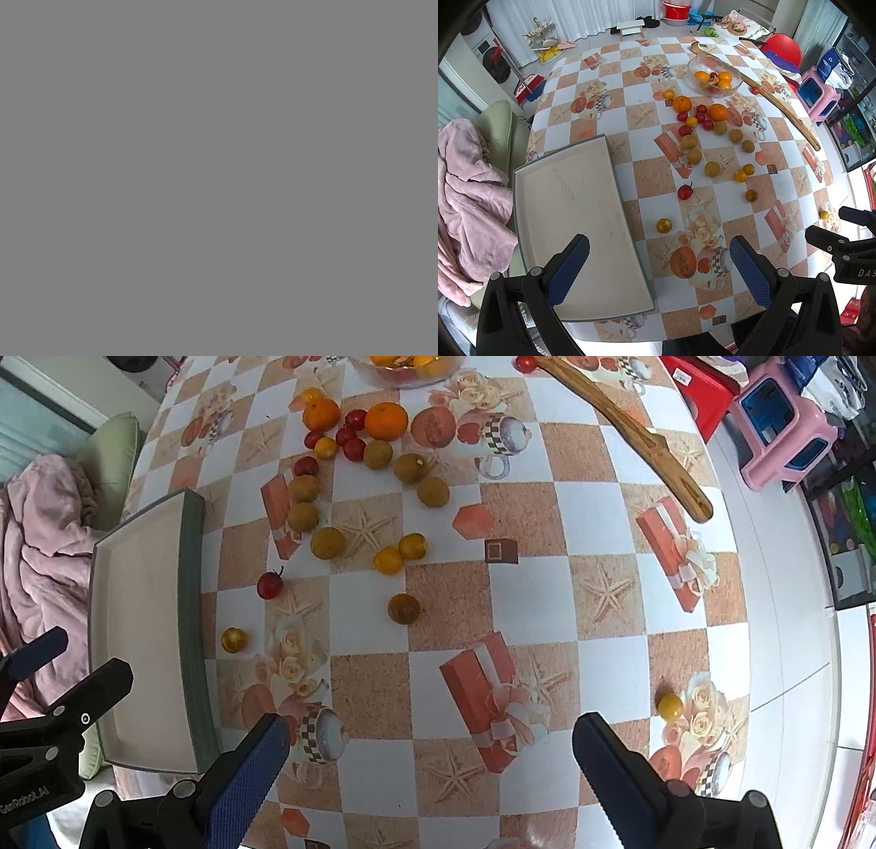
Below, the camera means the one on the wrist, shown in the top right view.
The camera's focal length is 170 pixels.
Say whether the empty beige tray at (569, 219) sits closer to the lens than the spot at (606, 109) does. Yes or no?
yes
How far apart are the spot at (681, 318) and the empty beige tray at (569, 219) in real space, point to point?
10.0 inches
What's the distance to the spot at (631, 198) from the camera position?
10.8 inches
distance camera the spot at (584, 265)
9.4 inches
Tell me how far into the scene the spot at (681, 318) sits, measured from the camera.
8.6 inches
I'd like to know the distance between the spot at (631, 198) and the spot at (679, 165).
3.8 inches
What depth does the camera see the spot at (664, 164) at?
11.3 inches
